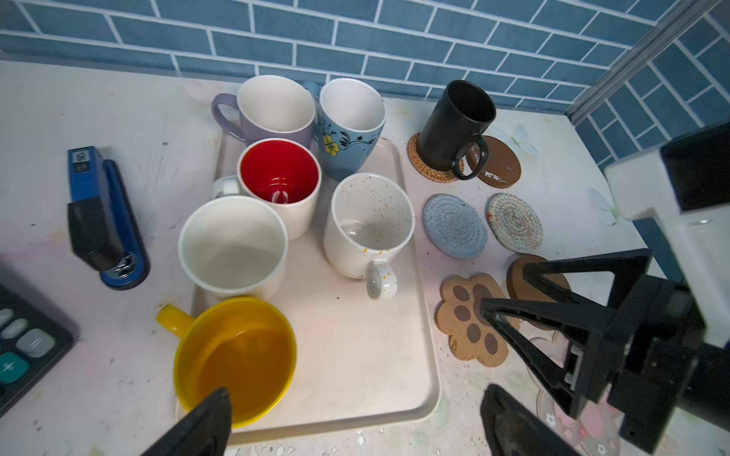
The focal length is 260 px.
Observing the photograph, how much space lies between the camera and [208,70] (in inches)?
17.11

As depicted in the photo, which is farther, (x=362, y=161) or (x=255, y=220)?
(x=362, y=161)

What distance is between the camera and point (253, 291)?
0.671 ft

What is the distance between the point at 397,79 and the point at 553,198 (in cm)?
37.5

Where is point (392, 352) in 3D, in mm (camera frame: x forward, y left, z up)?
(309, -44, -117)

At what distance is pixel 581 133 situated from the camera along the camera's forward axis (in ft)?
2.203

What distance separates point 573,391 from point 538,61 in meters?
0.638

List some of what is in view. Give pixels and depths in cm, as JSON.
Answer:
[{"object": "woven tan coaster", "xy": [428, 170], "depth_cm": 43.8}]

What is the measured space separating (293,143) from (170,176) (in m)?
0.175

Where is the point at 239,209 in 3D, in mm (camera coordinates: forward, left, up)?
(234, 106, 34)

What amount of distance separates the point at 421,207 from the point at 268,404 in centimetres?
32.8

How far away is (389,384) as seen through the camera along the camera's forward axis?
0.295m

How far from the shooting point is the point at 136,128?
345mm

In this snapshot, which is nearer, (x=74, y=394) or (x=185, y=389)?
(x=185, y=389)

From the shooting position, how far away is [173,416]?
0.790 ft

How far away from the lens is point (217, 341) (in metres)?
0.236

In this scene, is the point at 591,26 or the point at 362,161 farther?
the point at 591,26

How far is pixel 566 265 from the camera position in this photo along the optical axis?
0.207 meters
